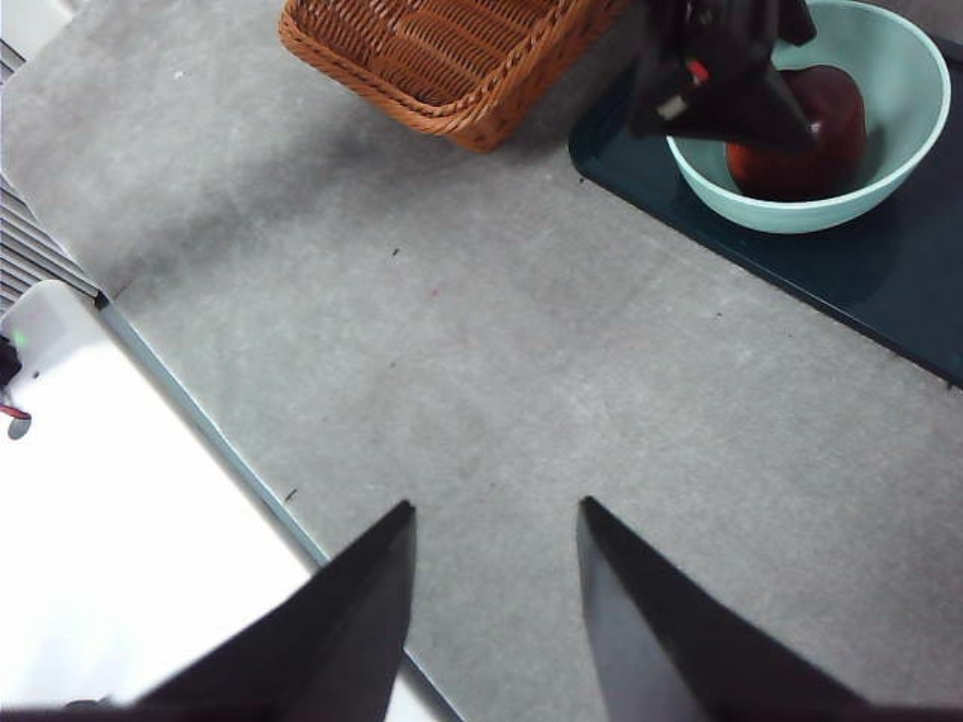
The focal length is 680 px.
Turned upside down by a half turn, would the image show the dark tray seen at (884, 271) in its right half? no
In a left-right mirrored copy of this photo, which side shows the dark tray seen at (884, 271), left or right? left
